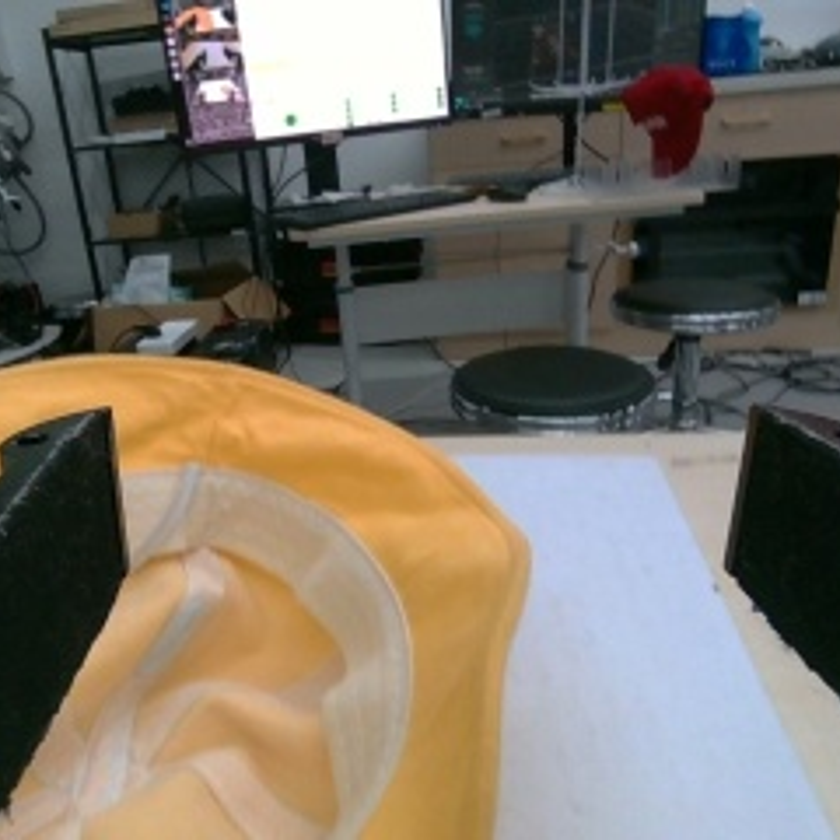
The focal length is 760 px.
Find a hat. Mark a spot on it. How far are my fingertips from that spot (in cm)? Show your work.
Where the fingertips would meet: pixel (407, 463), depth ~ 11.2 cm
Hat: pixel (670, 96), depth ~ 139.9 cm
Forward = object depth - fingertip depth = 139.9 - 11.2 = 128.7 cm
Right of the fingertips ~ 58.9 cm
Down from the fingertips ~ -60.2 cm
Distance = sqrt(forward**2 + right**2 + down**2) = sqrt(128.7**2 + 58.9**2 + (-60.2)**2) = 153.8 cm
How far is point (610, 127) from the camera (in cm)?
218.0
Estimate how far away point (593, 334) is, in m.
2.540
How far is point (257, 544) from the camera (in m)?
0.277
